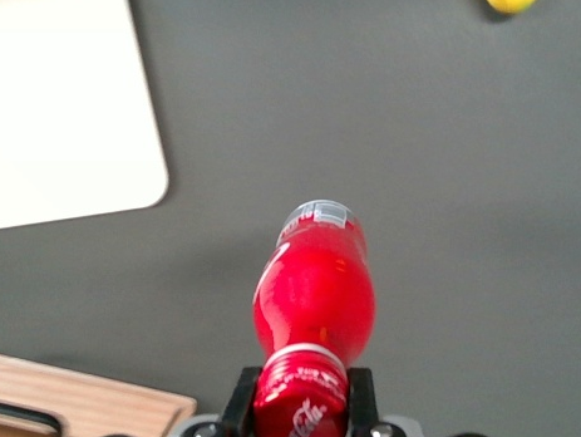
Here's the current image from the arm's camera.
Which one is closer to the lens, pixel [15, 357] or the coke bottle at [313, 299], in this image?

coke bottle at [313, 299]

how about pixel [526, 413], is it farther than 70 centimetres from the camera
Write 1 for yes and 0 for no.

0

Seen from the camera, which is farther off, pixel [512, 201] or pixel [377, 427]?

pixel [512, 201]

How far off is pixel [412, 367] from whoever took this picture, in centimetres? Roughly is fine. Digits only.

56

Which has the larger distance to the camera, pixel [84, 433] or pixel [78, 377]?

pixel [78, 377]

